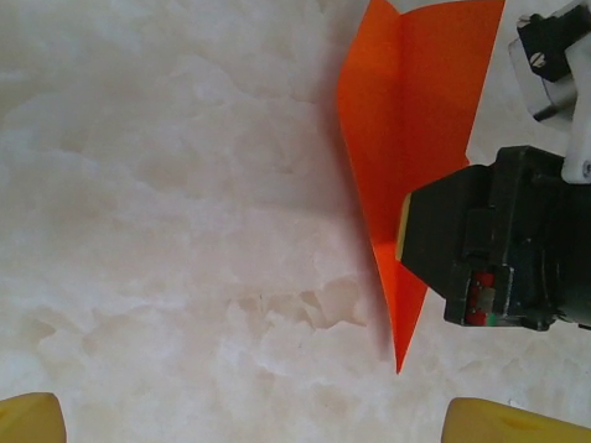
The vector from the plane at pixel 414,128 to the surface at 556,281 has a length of 141mm.
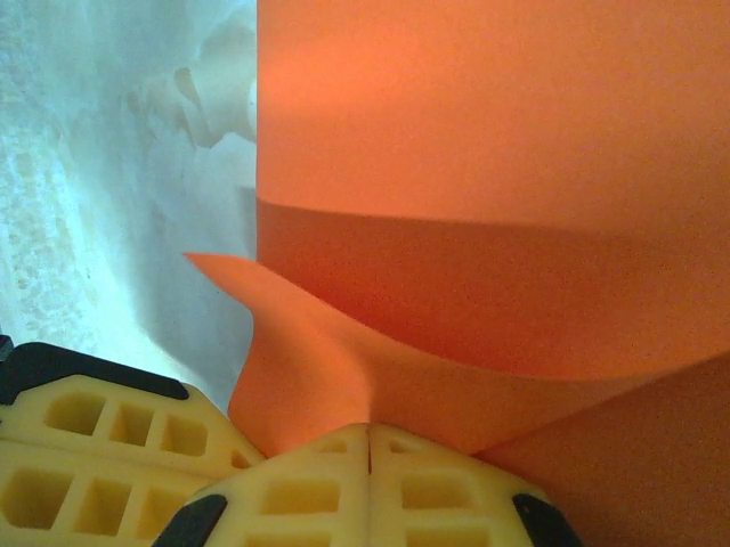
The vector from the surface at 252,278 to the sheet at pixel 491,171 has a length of 67mm.
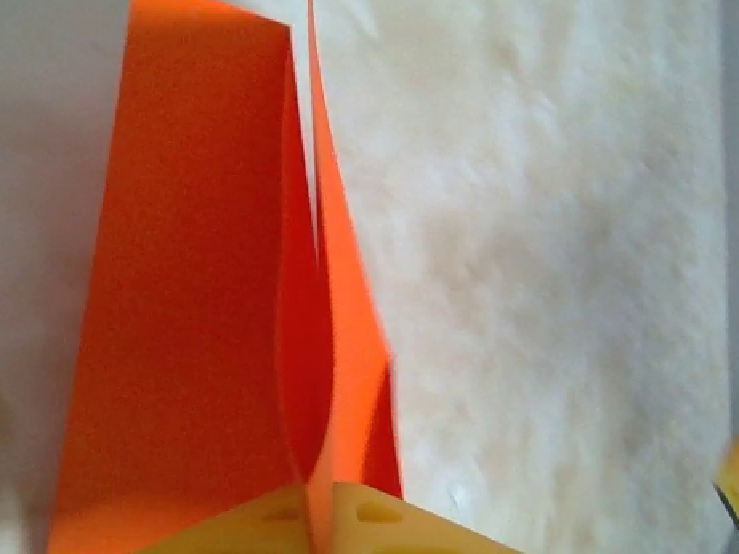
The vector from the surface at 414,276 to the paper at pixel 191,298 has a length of 83mm.
